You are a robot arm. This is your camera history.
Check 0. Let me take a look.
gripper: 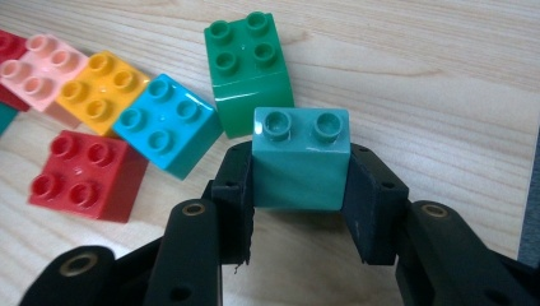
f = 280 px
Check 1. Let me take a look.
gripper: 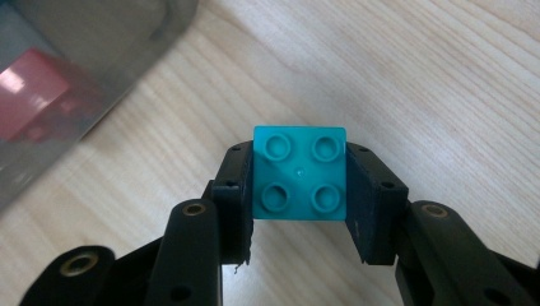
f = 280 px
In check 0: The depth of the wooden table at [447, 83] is 12 centimeters.
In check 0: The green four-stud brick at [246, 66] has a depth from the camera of 11 centimeters.
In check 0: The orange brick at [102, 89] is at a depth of 12 centimeters.
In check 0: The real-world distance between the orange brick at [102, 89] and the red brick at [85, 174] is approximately 4 centimeters.
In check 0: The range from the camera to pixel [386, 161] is 12 centimeters.
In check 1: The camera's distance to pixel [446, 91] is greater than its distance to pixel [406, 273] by 6 centimeters.
